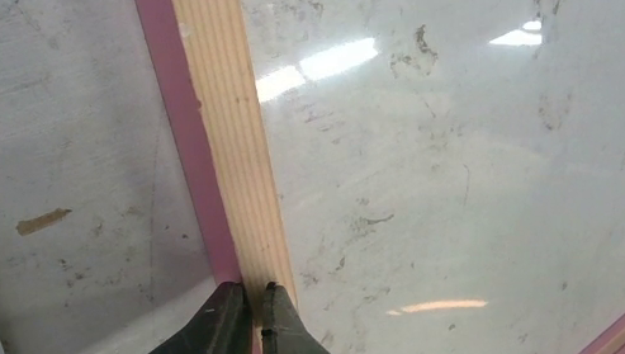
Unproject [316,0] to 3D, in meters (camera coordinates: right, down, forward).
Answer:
(0.001, -0.047, 0.154)

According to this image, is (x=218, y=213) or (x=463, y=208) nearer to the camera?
(x=218, y=213)

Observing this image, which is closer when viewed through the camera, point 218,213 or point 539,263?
point 218,213

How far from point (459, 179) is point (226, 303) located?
127 mm

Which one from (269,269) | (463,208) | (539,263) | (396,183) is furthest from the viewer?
(539,263)

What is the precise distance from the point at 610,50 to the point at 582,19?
3.1 cm

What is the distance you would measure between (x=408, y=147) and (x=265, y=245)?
0.07 meters

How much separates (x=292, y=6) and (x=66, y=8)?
0.06 metres

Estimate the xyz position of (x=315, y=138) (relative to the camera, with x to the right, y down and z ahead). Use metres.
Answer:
(0.000, -0.011, 0.168)

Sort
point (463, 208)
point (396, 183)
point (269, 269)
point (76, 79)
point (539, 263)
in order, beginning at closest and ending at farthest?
1. point (76, 79)
2. point (269, 269)
3. point (396, 183)
4. point (463, 208)
5. point (539, 263)

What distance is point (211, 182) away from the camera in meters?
0.14

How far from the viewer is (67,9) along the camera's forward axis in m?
0.12

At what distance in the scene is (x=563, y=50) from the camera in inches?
9.24

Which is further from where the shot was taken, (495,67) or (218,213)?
(495,67)

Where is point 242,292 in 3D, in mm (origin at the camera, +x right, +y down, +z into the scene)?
(-17, 28, 132)

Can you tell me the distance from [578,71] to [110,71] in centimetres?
20.1

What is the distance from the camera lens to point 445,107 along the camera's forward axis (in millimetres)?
200

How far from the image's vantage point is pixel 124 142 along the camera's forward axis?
13.1cm

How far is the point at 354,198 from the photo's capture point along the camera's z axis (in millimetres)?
185

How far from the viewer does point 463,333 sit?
0.26 metres

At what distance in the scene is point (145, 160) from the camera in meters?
0.14

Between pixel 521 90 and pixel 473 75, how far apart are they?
3.2 cm

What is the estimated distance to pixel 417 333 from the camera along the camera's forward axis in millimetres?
233
